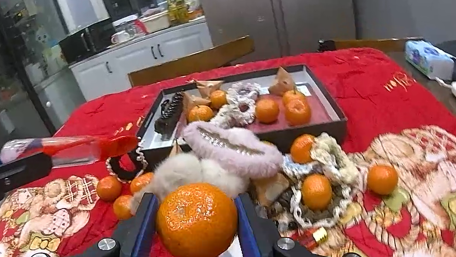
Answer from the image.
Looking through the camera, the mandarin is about 10 centimetres away.
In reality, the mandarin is 4 centimetres wide.
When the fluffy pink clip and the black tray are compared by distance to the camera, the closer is the fluffy pink clip.
